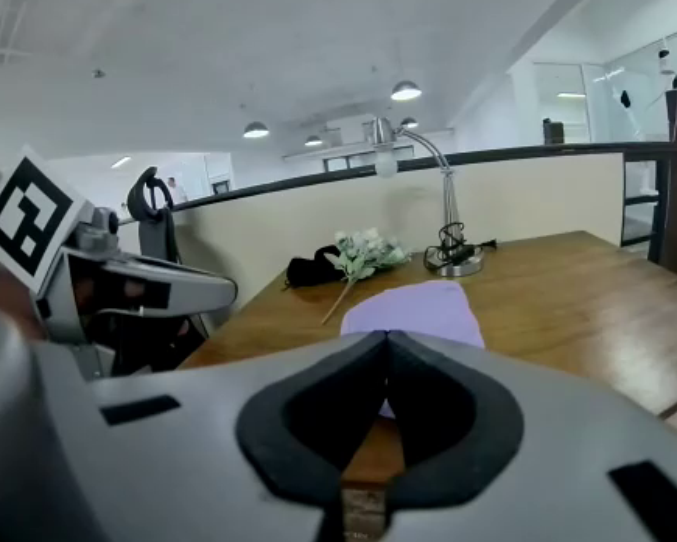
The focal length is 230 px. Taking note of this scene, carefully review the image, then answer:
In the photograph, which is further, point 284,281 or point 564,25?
point 564,25

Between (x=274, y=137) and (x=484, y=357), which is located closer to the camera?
(x=484, y=357)

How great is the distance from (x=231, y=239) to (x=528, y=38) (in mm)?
2913

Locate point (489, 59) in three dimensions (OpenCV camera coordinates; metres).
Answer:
(1.801, -2.588, 1.766)

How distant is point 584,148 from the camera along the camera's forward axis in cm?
41.3

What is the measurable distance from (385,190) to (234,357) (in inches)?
21.99

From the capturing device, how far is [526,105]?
1932 millimetres

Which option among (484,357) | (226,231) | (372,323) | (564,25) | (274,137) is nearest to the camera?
(484,357)

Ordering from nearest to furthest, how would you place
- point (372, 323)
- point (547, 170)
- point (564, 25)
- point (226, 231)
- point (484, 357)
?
point (484, 357), point (372, 323), point (547, 170), point (226, 231), point (564, 25)

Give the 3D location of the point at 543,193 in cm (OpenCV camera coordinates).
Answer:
(60.9, -20.6, 50.6)

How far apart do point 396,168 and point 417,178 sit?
19.9 centimetres

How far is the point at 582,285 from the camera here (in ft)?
1.039

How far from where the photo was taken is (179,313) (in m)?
0.168

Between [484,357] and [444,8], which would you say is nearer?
[484,357]

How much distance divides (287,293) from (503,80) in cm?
384.5

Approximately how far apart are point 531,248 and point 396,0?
3.580 m

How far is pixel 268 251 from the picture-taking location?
858mm

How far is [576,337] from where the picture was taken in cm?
24.1

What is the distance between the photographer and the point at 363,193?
0.678 meters

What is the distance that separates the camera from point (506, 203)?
0.556 meters

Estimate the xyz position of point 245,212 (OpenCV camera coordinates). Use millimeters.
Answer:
(-343, -199, 831)

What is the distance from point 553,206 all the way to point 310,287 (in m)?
0.765

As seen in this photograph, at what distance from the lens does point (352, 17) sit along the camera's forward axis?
82.47 inches
